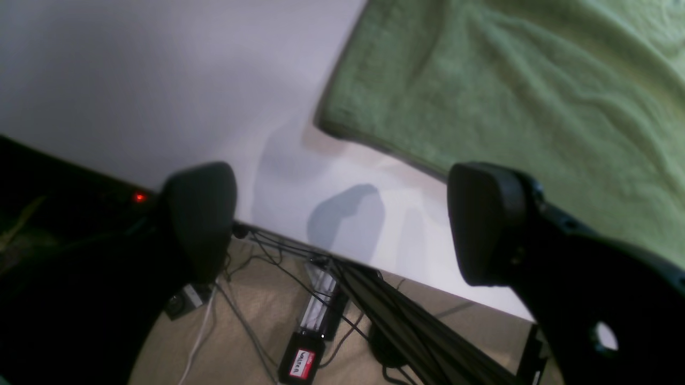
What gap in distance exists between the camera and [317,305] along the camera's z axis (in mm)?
865

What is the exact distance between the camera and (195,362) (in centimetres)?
80.2

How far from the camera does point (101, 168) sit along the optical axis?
0.12 m

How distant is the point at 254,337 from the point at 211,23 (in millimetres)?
891

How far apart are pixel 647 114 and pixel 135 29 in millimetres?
321

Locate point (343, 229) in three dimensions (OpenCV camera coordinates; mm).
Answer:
(-3, 17, 150)

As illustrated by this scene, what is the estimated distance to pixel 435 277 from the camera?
165 millimetres

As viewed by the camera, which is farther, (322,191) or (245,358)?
(245,358)

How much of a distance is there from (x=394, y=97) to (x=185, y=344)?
0.92 metres

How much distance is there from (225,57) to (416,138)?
0.335 ft

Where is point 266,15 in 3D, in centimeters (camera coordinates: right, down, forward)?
(-3.9, -8.5, 13.7)

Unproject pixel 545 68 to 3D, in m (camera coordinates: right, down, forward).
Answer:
(0.127, -0.082, 0.185)

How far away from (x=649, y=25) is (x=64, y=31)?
35.6 centimetres

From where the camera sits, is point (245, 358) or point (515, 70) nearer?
point (515, 70)

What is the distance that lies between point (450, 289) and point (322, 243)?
0.264 feet

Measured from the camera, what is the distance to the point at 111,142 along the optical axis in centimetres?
12.2

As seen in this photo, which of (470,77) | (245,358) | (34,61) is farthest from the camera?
(245,358)

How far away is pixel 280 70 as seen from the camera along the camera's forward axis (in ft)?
0.46

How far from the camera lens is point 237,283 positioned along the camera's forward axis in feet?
2.69

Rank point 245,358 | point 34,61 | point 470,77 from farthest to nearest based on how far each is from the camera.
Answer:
point 245,358 > point 470,77 > point 34,61

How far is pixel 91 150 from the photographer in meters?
0.12

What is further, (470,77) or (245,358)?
(245,358)

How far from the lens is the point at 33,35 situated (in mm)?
113
